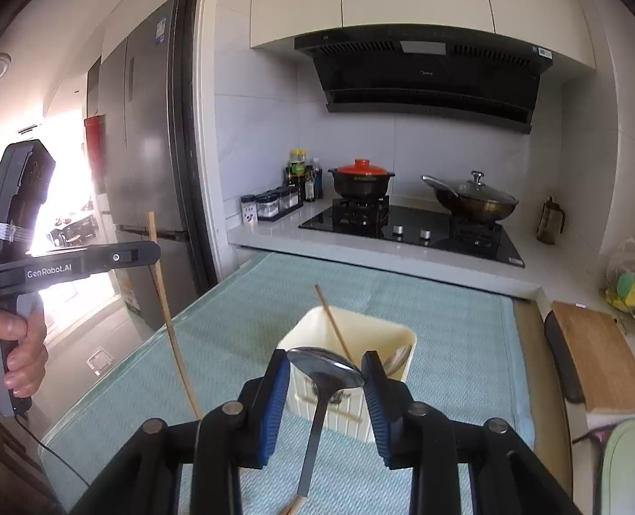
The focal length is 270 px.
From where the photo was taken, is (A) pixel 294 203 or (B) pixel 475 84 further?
(A) pixel 294 203

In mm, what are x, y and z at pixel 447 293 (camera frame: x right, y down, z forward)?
(327, 85, 623)

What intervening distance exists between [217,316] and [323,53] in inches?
38.36

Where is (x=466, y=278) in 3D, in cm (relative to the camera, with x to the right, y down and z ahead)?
(39.0, 4.7, 63.2)

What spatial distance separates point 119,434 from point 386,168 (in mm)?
1294

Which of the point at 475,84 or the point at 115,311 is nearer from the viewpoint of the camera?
the point at 475,84

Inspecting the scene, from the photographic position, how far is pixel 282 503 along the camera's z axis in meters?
0.225

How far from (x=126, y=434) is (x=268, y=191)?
953 millimetres

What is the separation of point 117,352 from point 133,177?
1.305 meters

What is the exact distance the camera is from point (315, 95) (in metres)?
1.154

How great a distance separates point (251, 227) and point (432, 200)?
2.582 feet

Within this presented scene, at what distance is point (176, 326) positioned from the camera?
0.550m

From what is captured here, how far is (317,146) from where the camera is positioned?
4.121ft

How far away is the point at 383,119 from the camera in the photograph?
107.8 centimetres

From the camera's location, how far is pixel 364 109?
1023mm

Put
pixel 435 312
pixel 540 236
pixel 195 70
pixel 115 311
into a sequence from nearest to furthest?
pixel 435 312 → pixel 195 70 → pixel 540 236 → pixel 115 311

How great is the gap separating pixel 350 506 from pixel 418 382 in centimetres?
23.6

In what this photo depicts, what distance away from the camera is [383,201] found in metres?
0.998

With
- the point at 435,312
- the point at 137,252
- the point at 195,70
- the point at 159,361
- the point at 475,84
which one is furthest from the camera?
the point at 475,84

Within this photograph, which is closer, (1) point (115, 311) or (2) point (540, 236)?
(2) point (540, 236)

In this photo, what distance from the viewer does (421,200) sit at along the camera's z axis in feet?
3.781

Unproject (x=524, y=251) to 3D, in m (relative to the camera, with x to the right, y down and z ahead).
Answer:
(0.700, -0.038, 0.727)

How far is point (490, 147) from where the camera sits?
91.5 cm
